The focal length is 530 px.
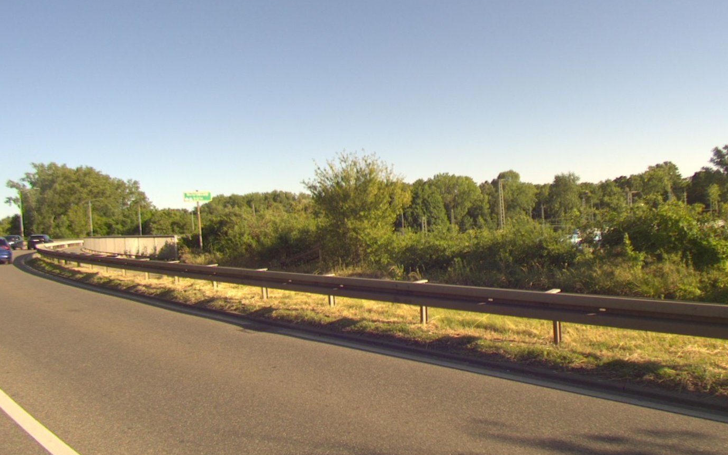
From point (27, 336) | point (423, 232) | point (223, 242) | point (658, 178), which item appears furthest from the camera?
point (223, 242)

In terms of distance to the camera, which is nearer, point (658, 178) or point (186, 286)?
point (658, 178)

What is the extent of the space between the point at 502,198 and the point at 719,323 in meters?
74.2

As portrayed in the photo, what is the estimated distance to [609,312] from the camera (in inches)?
207

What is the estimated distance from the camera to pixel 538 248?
34.2ft

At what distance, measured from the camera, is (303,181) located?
1490 cm

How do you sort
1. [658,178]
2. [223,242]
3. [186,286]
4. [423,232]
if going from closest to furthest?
[658,178] → [186,286] → [423,232] → [223,242]

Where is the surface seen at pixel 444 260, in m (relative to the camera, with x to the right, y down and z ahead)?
(1.86, 0.73, 12.09)

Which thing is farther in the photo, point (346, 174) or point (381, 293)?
point (346, 174)

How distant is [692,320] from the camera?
4.70m

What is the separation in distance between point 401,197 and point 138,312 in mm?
6811

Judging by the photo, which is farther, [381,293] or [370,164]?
[370,164]

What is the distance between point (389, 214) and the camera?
46.5 feet

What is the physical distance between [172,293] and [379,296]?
6359mm

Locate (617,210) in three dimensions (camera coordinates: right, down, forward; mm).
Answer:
(5213, -341, 10634)

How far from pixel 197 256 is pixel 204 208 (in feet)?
5.61

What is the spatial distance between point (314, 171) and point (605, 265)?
821 centimetres

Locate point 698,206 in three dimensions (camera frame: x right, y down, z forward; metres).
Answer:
(6.09, -0.38, 9.33)

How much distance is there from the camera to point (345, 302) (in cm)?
931

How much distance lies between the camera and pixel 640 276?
340 inches

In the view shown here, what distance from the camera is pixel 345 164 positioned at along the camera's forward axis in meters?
13.9

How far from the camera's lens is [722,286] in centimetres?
799

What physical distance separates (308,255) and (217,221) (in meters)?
6.47
